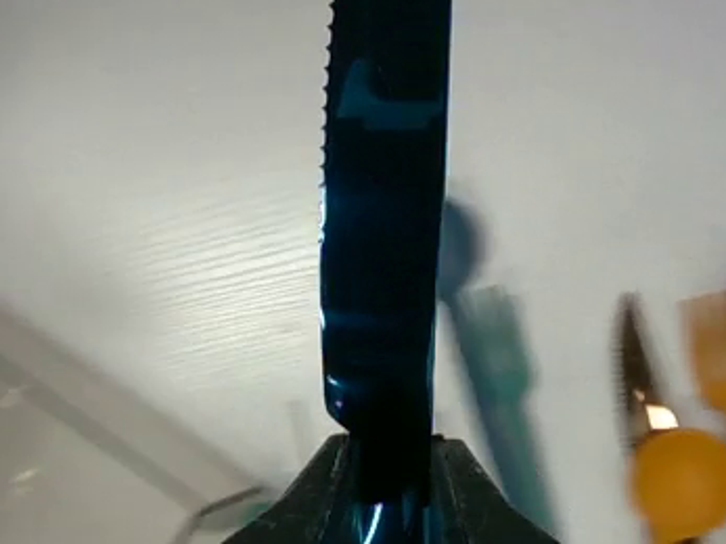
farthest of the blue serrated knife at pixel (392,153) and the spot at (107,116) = spot at (107,116)
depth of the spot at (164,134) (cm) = 41
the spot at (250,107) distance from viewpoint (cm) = 40
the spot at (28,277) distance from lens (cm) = 42
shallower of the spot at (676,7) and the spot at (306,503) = spot at (306,503)
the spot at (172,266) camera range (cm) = 39
